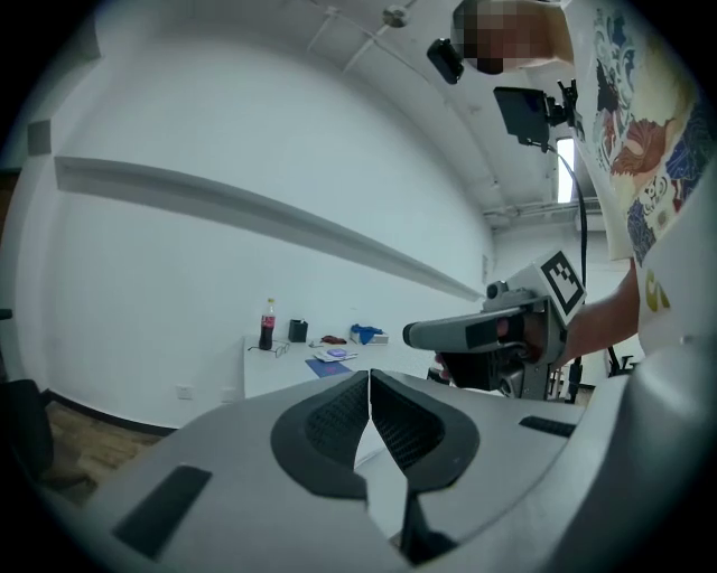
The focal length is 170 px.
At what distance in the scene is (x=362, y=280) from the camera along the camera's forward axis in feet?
4.287

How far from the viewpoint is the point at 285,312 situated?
3.193 ft

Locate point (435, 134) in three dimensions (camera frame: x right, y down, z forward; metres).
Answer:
(0.880, -1.870, 1.570)

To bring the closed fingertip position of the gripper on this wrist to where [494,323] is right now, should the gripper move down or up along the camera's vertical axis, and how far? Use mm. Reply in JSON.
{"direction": "up", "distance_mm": 23}

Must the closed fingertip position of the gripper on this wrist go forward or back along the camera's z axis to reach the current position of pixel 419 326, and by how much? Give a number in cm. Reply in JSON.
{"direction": "forward", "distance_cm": 3.6}

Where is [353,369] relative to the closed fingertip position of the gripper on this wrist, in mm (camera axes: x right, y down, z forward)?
(-51, 309, 586)

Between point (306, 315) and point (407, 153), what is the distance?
1735mm

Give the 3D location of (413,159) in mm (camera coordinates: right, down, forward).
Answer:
(518, -1311, 1461)

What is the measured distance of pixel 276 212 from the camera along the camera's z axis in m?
0.909

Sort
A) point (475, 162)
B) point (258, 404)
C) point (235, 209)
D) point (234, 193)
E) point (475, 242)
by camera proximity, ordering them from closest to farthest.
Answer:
point (258, 404), point (234, 193), point (235, 209), point (475, 162), point (475, 242)

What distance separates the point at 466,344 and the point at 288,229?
1.083m

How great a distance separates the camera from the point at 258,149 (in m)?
0.681

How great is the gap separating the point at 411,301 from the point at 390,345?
596mm

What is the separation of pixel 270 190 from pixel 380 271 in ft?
3.229

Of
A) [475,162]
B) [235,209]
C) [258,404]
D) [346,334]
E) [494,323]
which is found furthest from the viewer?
[475,162]

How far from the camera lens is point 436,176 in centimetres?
170.4

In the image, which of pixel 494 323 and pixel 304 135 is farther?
pixel 304 135

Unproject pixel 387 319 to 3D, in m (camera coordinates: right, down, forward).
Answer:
(0.210, 0.288, 1.475)

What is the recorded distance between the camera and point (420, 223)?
4.908ft

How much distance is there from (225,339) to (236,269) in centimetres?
39.9

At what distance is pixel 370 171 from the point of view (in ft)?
3.735

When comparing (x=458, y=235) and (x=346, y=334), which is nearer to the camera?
(x=346, y=334)

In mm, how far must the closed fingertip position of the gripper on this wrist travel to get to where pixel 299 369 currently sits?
622

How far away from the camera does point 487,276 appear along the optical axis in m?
2.875

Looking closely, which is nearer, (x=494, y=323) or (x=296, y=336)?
(x=494, y=323)

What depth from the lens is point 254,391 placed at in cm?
39.5

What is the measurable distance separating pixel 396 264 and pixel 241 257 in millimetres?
1208
